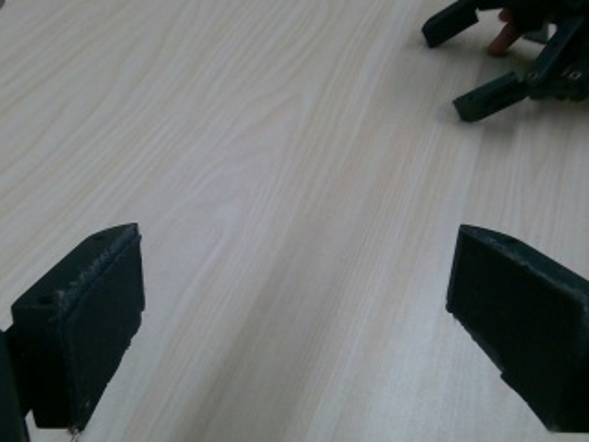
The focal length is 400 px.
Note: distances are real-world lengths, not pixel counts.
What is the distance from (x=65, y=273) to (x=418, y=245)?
206 mm

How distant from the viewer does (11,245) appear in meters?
0.202

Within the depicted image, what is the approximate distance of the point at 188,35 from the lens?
31.5cm

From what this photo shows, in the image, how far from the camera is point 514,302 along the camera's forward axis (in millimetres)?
81

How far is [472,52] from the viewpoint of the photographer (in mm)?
352

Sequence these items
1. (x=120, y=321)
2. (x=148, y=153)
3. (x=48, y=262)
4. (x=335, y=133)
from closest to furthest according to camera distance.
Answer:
(x=120, y=321), (x=48, y=262), (x=148, y=153), (x=335, y=133)

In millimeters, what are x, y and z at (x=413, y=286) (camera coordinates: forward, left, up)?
(226, -65, -36)

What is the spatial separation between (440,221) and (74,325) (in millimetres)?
228

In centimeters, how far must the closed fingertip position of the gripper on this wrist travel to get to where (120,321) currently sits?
5.1

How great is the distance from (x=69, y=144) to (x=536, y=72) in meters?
0.301

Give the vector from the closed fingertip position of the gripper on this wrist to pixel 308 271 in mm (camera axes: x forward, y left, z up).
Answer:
(107, -7, -20)

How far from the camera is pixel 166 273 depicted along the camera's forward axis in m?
0.208

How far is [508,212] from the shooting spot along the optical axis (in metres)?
0.264

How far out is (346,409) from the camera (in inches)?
7.37

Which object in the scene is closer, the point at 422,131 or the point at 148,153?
the point at 148,153

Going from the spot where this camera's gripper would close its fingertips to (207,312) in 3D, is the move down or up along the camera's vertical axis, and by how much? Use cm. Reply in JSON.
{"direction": "down", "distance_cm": 3.9}

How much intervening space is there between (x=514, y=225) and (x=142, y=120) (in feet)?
0.815

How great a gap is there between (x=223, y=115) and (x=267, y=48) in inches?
3.29

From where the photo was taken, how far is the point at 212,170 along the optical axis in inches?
9.75

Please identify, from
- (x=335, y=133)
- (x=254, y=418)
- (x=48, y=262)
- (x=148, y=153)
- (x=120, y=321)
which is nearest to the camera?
(x=120, y=321)

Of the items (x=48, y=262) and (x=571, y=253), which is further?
(x=571, y=253)

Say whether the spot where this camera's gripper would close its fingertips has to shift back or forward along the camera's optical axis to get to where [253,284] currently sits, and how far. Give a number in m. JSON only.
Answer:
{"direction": "forward", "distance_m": 0.098}

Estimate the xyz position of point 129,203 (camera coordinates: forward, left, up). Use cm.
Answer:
(22.6, 9.7, 1.0)

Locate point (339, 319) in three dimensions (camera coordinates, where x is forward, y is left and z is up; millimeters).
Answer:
(209, -23, -51)

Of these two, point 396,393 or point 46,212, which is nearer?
point 396,393

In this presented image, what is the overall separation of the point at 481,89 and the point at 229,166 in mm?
179

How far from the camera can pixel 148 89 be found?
0.911 feet
